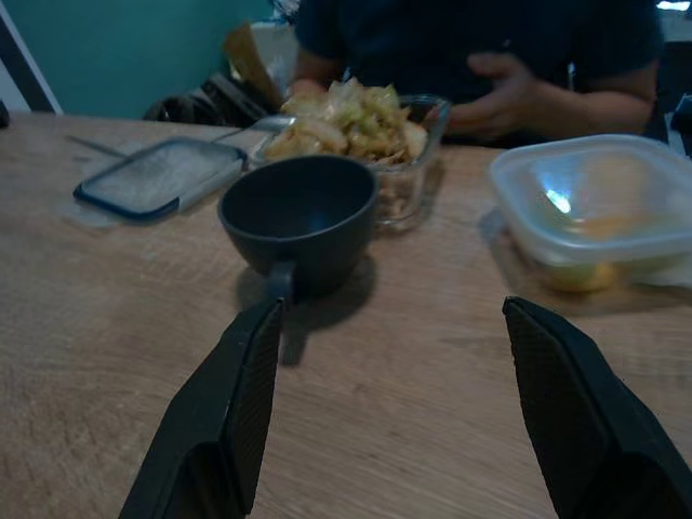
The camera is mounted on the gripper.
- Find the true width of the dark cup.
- 0.093 metres
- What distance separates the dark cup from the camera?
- 0.231 metres
